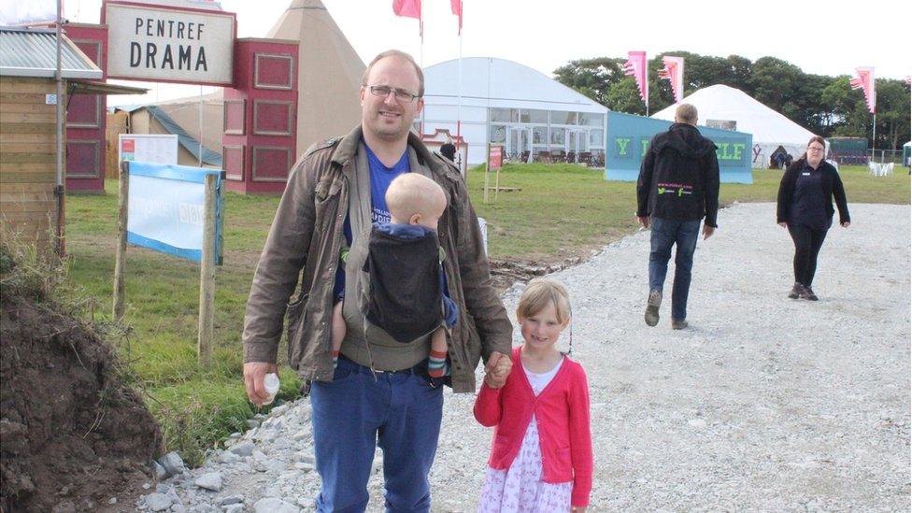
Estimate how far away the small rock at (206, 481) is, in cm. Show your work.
Opposite edges: (194, 481), (223, 481)
True size ≈ 12.9 cm
Size in pixels = 223 - 194 = 29 px
Focal length ≈ 1050 px
Distance from the camera = focal length * true size / size in pixels = 1050 * 12.9 / 29 = 467.1 cm
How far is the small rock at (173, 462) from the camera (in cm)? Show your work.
Opposite edges: (165, 453), (180, 473)
True size ≈ 11.3 cm
Size in pixels = sqrt((180 - 165)^2 + (473 - 453)^2) = 25 px
Distance from the camera = focal length * true size / size in pixels = 1050 * 11.3 / 25 = 474.6 cm
